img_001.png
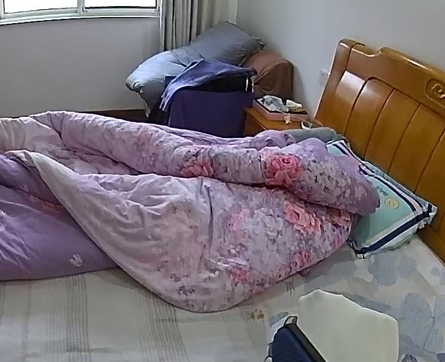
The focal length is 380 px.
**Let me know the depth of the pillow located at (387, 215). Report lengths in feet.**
4.3 feet

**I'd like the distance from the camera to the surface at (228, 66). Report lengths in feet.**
8.8 feet

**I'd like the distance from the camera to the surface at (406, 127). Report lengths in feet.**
5.4 feet

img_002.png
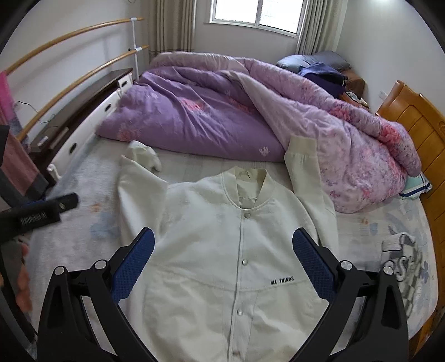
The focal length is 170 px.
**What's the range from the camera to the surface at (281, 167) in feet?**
1.8 feet

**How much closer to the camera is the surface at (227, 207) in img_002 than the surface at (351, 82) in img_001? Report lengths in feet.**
5.2 feet

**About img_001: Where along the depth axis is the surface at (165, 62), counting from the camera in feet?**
9.8 feet

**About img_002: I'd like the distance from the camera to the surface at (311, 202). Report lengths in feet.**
1.5 feet

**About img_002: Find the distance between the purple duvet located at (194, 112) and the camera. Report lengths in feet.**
1.9 feet

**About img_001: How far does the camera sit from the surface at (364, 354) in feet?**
2.0 feet

